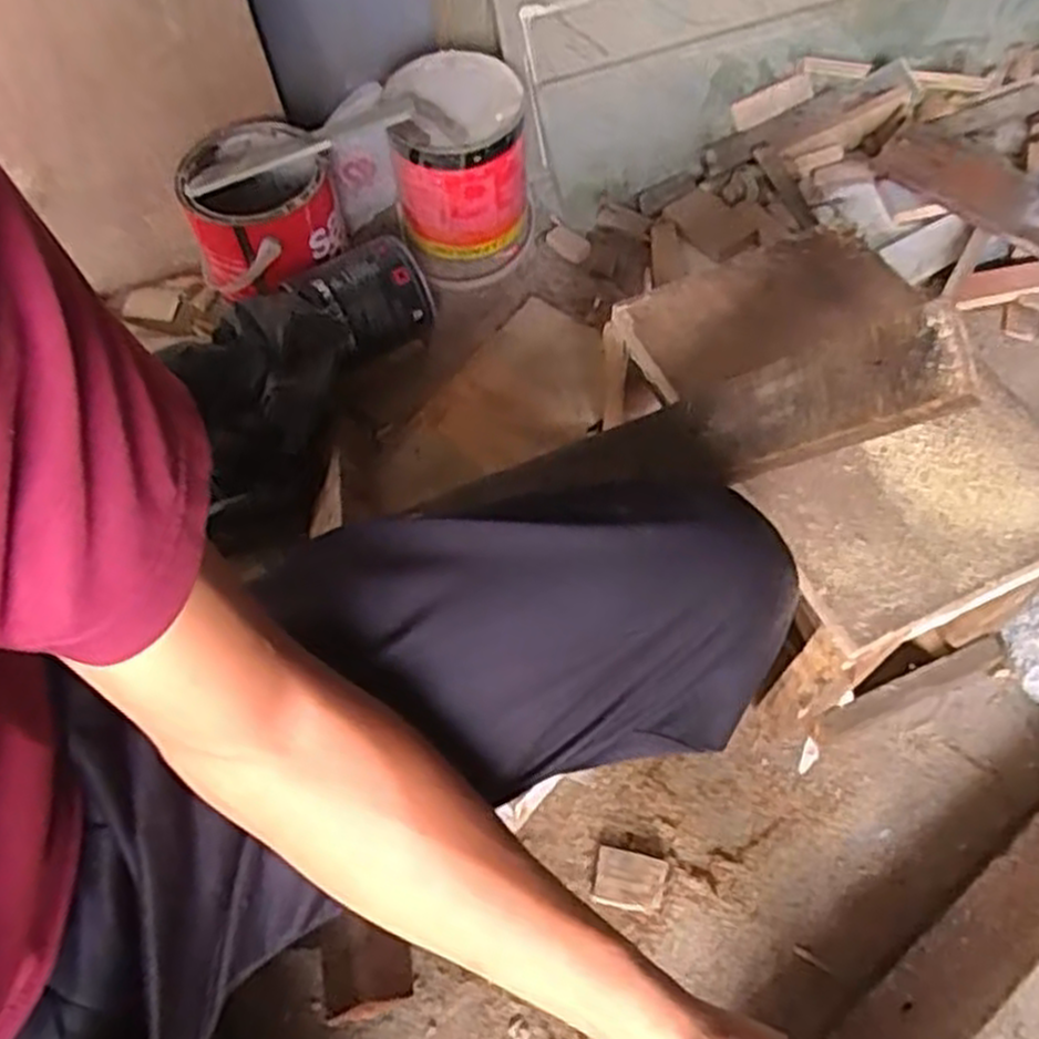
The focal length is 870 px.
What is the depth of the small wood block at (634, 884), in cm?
67.3
